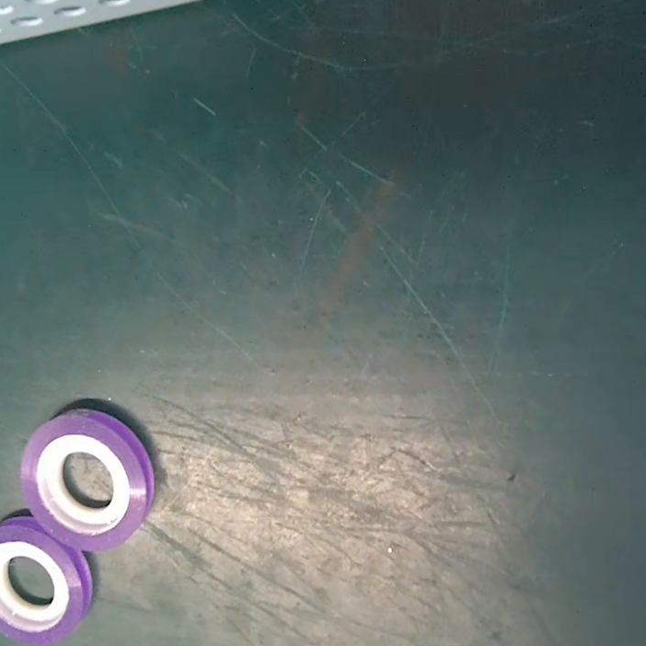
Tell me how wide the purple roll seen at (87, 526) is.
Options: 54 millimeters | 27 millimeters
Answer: 54 millimeters
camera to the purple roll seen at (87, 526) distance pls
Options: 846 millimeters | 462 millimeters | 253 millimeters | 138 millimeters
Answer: 253 millimeters
